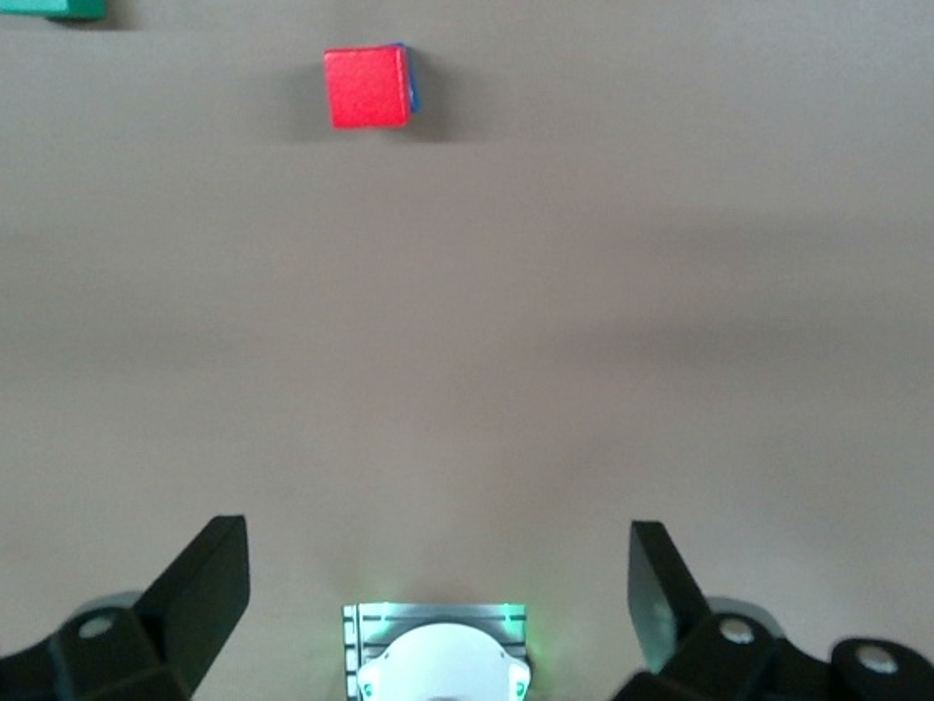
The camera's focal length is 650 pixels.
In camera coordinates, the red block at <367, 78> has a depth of 42.1 cm.
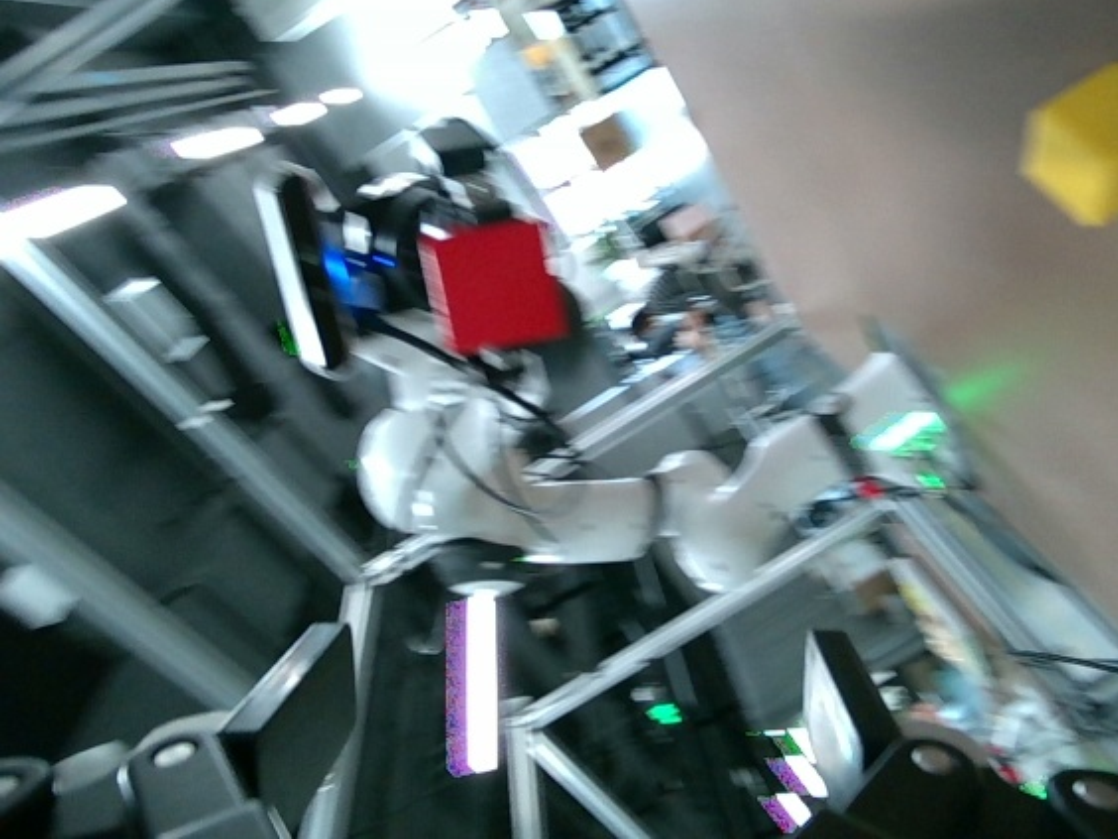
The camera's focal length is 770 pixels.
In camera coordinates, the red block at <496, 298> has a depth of 32.7 cm.
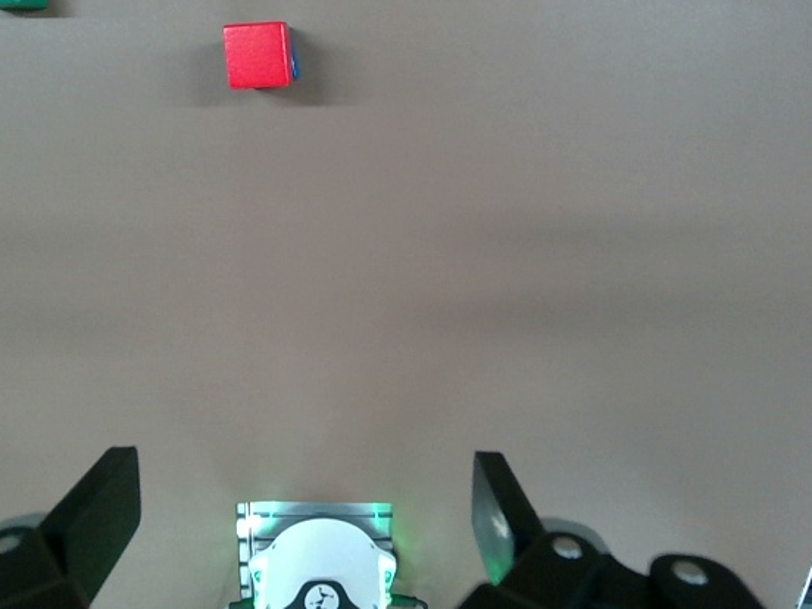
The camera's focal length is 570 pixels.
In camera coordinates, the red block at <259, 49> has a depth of 45.9 cm.
